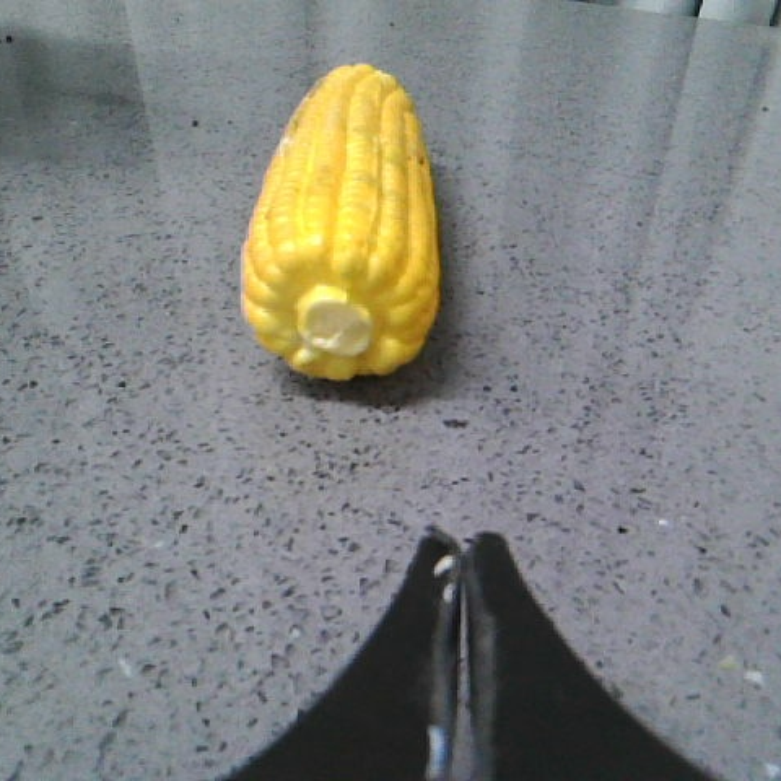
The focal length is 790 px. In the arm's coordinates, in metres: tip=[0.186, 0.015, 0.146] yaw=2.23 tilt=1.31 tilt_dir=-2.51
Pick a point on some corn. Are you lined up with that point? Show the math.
Corn: pixel (339, 283)
Spot straight below the gripper: (453, 736)
Offset right in the picture ≈ -0.028 m
Offset up in the picture ≈ 0.085 m
Picture right, in the arm's axes = (cos(yaw), sin(yaw)) = (cos(2.23), sin(2.23)) = (-0.612, 0.790)
Picture up, in the arm's axes = (-sin(yaw), cos(yaw)) = (-0.790, -0.612)
Move = offset right * picture right + offset up * picture up = -0.028 * (-0.612, 0.790) + 0.085 * (-0.790, -0.612) = (-0.050, -0.074) m
Target = tip + move = (0.186, 0.015) + (-0.050, -0.074) = (0.136, -0.059) m
Length of the move = sqrt((-0.050)^2 + (-0.074)^2) = 0.089 m
Lined up (within 0.02 m)? 0.089 >= 0.02, so no
